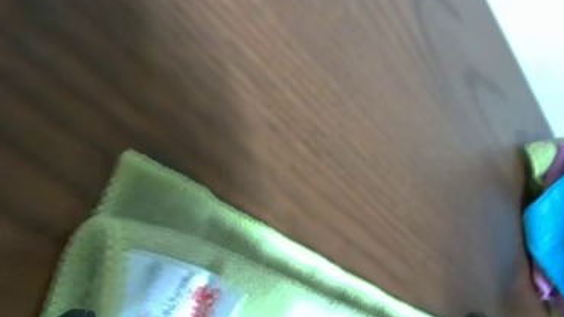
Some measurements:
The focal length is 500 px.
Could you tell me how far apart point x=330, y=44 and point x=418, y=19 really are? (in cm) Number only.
11.6
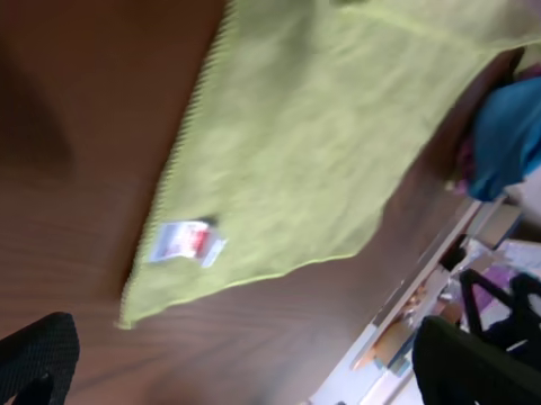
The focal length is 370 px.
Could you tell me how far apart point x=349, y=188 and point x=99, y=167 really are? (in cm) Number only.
22.4
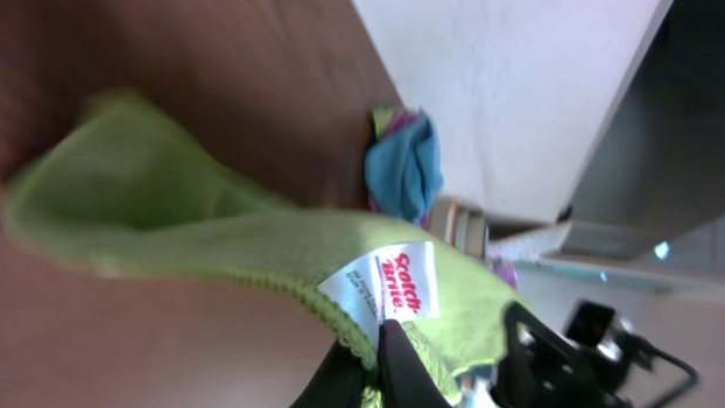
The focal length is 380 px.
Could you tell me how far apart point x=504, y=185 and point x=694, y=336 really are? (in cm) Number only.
264.1
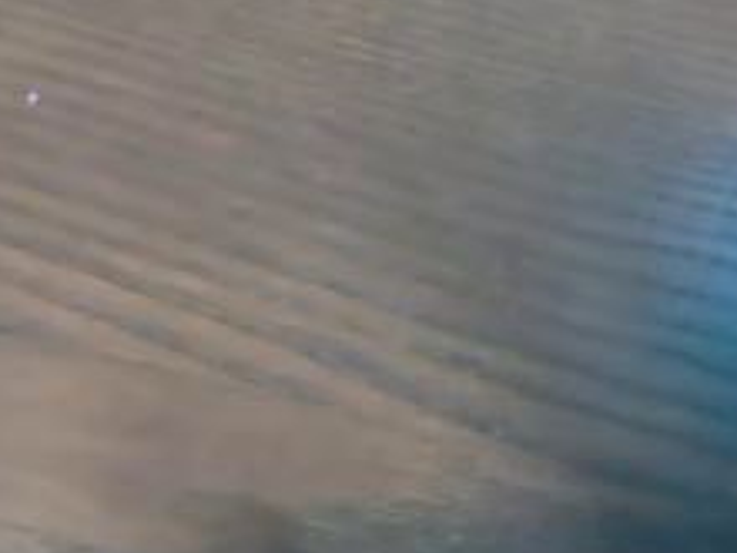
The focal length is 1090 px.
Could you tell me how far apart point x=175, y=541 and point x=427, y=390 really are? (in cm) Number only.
5.1
